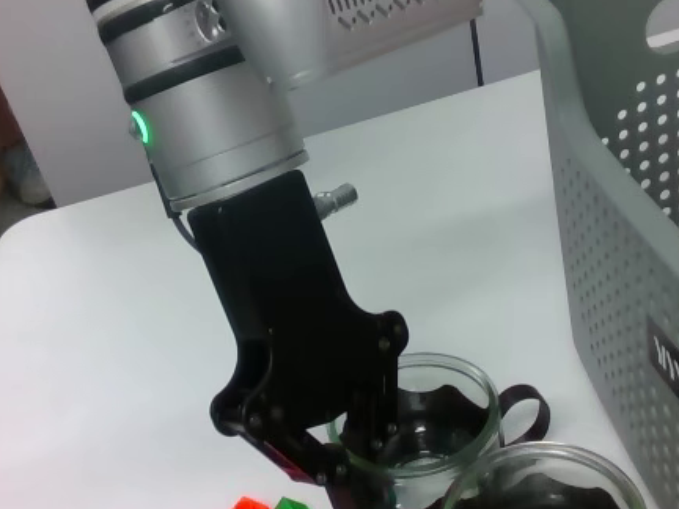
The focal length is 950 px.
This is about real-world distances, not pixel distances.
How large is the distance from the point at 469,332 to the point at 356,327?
0.533 feet

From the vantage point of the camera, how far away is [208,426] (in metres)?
0.496

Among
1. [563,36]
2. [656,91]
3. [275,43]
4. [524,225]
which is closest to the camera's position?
[275,43]

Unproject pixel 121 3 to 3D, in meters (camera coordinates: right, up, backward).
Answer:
(-0.071, 0.082, -0.315)

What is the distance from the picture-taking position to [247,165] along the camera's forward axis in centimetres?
32.8

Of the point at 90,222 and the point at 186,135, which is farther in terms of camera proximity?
the point at 90,222

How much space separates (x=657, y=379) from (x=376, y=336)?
0.103 m

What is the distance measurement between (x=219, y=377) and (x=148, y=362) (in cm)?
5.1

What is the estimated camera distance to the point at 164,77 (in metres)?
0.319

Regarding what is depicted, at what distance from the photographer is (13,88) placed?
0.770 metres

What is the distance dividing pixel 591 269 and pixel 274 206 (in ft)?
0.457

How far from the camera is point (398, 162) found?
2.219 feet

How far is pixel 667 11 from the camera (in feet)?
2.552

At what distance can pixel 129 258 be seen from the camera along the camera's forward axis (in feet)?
2.135

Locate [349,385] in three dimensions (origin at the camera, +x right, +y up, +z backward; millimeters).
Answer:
(4, -51, -365)

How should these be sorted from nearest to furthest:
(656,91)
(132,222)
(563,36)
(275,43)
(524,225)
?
(275,43)
(563,36)
(656,91)
(524,225)
(132,222)

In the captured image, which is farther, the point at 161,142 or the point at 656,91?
the point at 656,91

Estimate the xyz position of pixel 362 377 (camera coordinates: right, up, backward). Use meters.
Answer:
(0.009, -0.048, -0.368)

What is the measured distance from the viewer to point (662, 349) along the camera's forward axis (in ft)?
1.057

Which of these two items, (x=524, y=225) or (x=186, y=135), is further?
(x=524, y=225)

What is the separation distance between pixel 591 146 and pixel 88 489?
30.0 centimetres

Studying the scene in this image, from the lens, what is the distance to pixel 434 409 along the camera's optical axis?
42.4cm

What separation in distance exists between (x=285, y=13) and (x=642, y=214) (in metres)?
0.128
